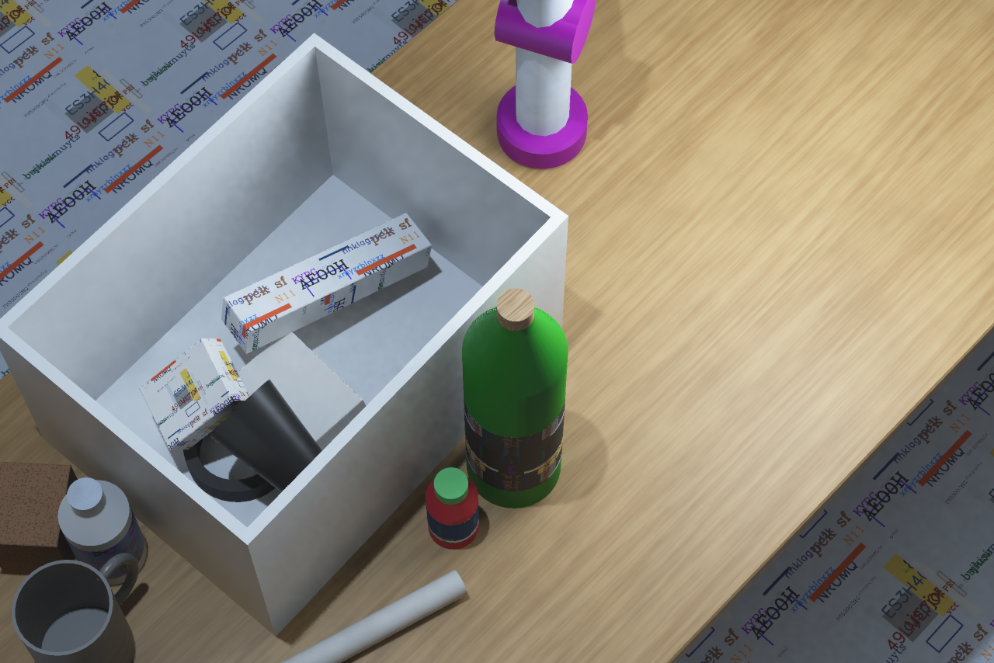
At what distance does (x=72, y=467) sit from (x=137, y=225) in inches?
10.14

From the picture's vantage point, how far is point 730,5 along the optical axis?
2.10 m

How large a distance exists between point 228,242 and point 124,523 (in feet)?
1.04

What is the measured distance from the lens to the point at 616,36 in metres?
2.08

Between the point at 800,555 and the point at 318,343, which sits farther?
the point at 800,555

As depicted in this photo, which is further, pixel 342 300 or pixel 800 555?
pixel 800 555

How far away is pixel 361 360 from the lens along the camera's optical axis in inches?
74.79

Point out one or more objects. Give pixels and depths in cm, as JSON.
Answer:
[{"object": "bottle", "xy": [514, 400], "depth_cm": 163.1}, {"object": "box", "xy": [32, 515], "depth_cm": 175.1}]

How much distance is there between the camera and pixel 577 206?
78.05 inches

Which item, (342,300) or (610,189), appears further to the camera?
(610,189)

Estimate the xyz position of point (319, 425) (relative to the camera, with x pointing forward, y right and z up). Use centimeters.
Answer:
(179.4, -16.0, -8.5)

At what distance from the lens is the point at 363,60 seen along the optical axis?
3.05 m

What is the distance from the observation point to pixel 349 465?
5.437 feet

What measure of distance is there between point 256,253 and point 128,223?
242mm

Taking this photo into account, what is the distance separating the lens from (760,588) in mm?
2651

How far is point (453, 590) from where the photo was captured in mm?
1769

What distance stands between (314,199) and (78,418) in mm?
403

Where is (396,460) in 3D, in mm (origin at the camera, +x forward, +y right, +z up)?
(1748, -88, -114)
